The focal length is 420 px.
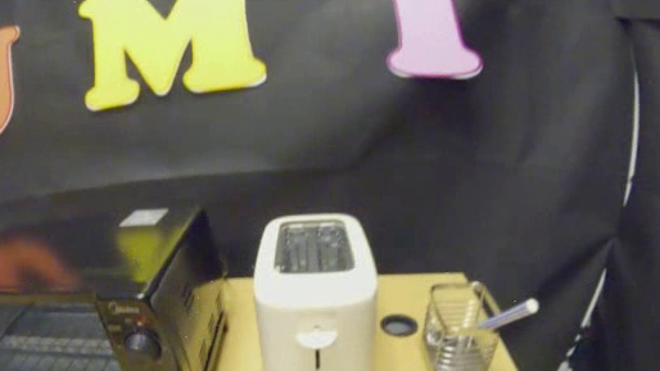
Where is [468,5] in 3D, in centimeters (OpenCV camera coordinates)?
(26.0, -38.5, 65.5)

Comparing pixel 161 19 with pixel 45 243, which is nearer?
pixel 45 243

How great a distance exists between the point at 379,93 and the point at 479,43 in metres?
0.224

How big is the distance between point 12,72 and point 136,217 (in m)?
0.555

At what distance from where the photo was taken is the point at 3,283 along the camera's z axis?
321 mm

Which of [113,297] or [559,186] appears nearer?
[113,297]

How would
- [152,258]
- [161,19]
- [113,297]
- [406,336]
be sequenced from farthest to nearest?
[161,19] → [406,336] → [152,258] → [113,297]

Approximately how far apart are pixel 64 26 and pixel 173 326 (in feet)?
2.374

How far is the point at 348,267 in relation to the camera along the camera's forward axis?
16.61 inches

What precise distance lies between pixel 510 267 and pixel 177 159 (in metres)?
0.693

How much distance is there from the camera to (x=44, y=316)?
453 mm

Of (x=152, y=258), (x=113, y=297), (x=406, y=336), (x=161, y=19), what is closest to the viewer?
(x=113, y=297)

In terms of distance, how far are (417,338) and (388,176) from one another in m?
0.331

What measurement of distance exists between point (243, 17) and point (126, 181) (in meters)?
0.416

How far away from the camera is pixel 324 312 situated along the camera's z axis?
365 mm

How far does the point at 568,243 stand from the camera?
2.503 ft

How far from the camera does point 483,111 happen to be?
71.2 centimetres

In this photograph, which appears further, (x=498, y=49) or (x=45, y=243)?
(x=498, y=49)

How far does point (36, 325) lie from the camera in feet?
1.426

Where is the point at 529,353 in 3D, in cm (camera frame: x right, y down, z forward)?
(50.1, 41.0, 83.5)

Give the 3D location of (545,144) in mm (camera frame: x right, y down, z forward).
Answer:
(413, -115, 719)

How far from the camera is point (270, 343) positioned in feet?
1.227

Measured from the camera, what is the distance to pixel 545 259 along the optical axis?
77.5cm
